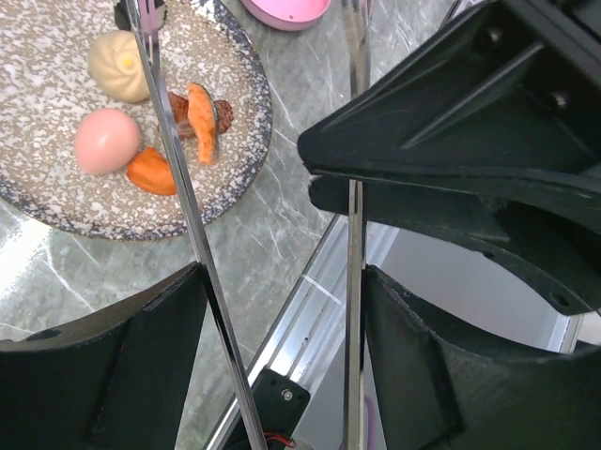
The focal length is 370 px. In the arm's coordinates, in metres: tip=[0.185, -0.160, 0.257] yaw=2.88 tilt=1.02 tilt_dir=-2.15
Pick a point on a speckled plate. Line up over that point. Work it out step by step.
Speckled plate: pixel (49, 93)
Spot straight below the gripper: (183, 257)
Gap right in the picture ≈ -0.120 m
Gap up in the picture ≈ 0.141 m
Picture right, in the arm's axes = (cos(yaw), sin(yaw)) = (cos(2.88), sin(2.88)) = (-0.966, 0.259)
Picture up, in the arm's axes = (-sin(yaw), cos(yaw)) = (-0.259, -0.966)
Move = gap right × picture right + gap up × picture up = -0.120 × (-0.966, 0.259) + 0.141 × (-0.259, -0.966) = (0.079, -0.167) m
New position = tip + move = (0.185, -0.160) + (0.079, -0.167) = (0.264, -0.327) m
Length of the move = √(0.079² + (-0.167)²) = 0.185 m
Lined up to begin with (within 0.02 m)? 0.185 ≥ 0.02, so no
